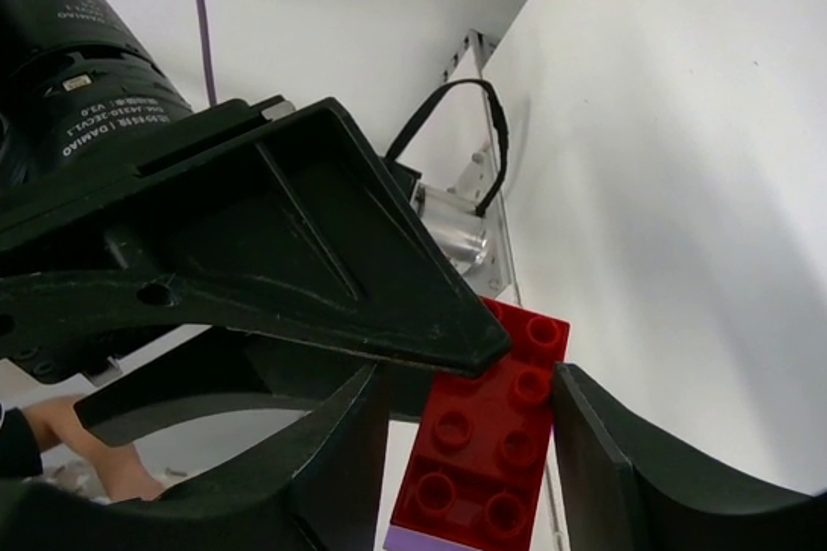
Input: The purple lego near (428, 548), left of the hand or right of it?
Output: Left, as far as I can tell.
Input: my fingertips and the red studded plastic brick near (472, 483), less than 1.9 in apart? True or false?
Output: True
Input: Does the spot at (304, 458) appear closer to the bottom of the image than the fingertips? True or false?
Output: True.
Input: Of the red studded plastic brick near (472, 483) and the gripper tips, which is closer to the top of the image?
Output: The gripper tips are nearer the top of the image than the red studded plastic brick near (472, 483).
